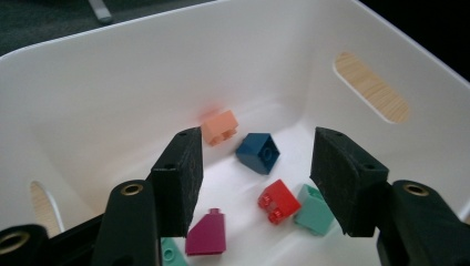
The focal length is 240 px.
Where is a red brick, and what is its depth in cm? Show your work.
Position in the image: (277, 200)
Opposite edges: (267, 188), (288, 216)
Size in the image = sqrt((288 - 267)^2 + (216 - 188)^2) = 35 px
Physical size: about 3.2 cm
Depth = focal length * physical size / size in the image = 240 * 3.2 / 35 = 21.9 cm
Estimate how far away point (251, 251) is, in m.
0.219
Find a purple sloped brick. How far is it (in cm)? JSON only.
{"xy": [207, 233], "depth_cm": 20.5}
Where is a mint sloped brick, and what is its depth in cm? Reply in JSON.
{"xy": [315, 212], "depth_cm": 22.6}
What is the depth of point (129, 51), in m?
0.155
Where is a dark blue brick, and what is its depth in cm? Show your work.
Position in the image: (257, 151)
Opposite edges: (248, 167), (268, 134)
Size in the image = sqrt((268 - 248)^2 + (167 - 134)^2) = 39 px
Physical size: about 4.2 cm
Depth = focal length * physical size / size in the image = 240 * 4.2 / 39 = 25.8 cm
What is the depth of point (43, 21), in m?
1.250
